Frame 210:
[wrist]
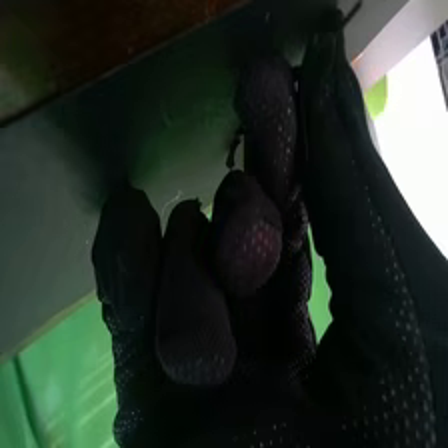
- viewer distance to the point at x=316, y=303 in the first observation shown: 128.7 centimetres
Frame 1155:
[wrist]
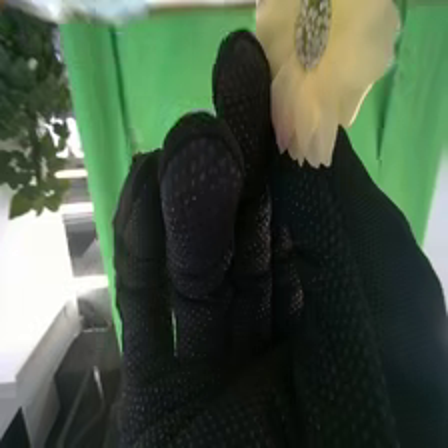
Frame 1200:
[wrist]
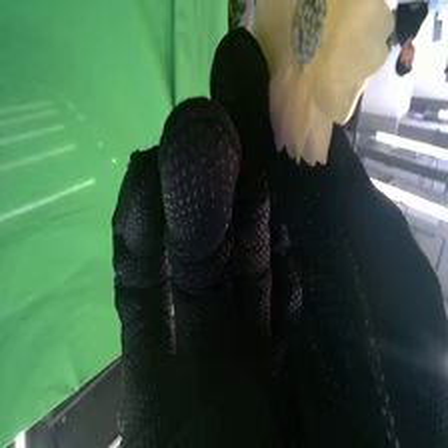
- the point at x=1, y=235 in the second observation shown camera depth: 235.9 centimetres
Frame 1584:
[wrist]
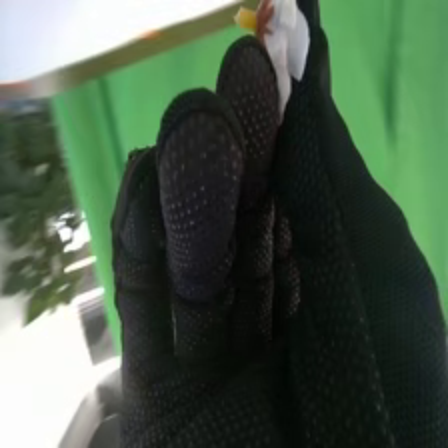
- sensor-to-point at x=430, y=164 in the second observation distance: 118.3 centimetres
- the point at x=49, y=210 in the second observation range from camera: 257.1 centimetres
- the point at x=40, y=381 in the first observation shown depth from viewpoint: 110.2 centimetres
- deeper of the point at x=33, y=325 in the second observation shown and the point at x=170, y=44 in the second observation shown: The point at x=33, y=325 in the second observation shown
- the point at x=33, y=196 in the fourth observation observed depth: 229.7 centimetres
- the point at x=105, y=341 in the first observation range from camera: 116.6 centimetres
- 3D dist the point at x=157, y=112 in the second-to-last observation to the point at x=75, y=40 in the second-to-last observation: 35.3 centimetres
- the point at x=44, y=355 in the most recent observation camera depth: 261.5 centimetres
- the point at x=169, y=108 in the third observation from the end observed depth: 118.3 centimetres
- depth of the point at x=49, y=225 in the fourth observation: 245.6 centimetres
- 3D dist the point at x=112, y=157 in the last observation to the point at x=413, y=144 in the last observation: 149.0 centimetres
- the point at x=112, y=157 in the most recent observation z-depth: 114.4 centimetres
